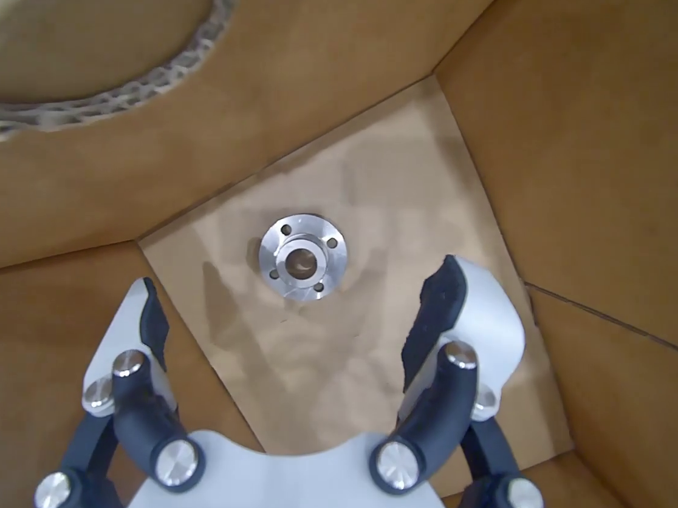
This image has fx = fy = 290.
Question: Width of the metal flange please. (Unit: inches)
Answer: 2.2 inches

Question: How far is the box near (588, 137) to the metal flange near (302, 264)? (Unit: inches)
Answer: 5.7 inches

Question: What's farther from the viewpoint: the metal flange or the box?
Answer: the metal flange

